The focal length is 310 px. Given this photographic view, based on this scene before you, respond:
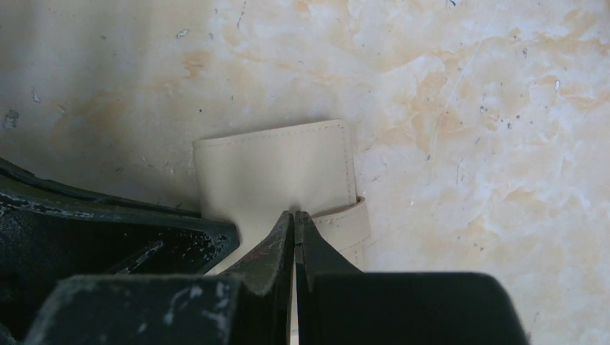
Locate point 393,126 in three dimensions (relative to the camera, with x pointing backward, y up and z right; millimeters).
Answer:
(-171, 26, 49)

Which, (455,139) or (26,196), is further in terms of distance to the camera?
(455,139)

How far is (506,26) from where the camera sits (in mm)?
175

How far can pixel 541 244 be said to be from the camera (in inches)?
7.82

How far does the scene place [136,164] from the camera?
0.494ft

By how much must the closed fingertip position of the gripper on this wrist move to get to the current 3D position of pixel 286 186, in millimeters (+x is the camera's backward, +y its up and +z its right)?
(-2, 15, -5)

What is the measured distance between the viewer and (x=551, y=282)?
0.20 m

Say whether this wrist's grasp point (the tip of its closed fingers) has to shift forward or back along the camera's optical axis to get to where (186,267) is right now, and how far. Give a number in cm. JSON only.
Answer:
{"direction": "back", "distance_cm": 1.9}

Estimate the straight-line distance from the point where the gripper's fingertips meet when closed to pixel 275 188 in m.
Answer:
0.02

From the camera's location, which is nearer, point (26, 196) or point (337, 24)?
point (26, 196)

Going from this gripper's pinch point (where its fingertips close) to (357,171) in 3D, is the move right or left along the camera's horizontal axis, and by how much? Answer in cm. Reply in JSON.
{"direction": "right", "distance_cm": 3.3}

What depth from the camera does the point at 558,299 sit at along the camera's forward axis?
0.21 meters

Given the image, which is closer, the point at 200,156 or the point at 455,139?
the point at 200,156

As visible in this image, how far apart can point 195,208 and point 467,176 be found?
0.15 meters

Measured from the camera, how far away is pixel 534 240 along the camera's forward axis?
197 millimetres

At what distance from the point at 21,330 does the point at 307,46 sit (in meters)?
0.16

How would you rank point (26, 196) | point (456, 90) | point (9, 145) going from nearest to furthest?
point (26, 196)
point (9, 145)
point (456, 90)

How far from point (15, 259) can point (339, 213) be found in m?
0.12

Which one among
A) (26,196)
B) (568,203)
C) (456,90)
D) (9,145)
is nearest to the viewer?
(26,196)

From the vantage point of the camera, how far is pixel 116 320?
1.20 inches

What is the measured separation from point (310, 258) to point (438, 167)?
0.398 feet

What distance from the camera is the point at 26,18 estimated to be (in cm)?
13.6

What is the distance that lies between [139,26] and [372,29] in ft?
0.38

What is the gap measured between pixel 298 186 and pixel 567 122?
0.17 m

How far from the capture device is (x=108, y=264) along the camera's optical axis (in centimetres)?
11.1

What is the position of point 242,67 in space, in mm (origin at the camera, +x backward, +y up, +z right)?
(-154, 53, -31)

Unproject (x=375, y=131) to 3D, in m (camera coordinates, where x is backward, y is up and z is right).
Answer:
(-0.170, 0.024, 0.038)
